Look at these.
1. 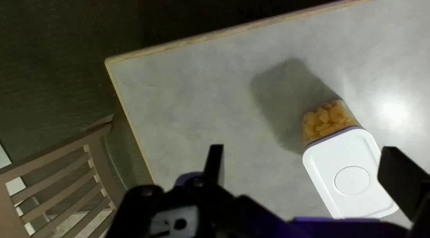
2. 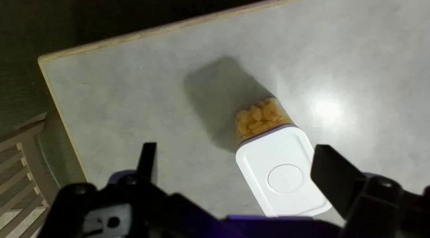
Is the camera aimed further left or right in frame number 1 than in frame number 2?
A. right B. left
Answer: B
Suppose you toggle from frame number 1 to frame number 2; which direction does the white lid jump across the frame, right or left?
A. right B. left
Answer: B
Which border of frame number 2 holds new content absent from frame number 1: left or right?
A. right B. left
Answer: A
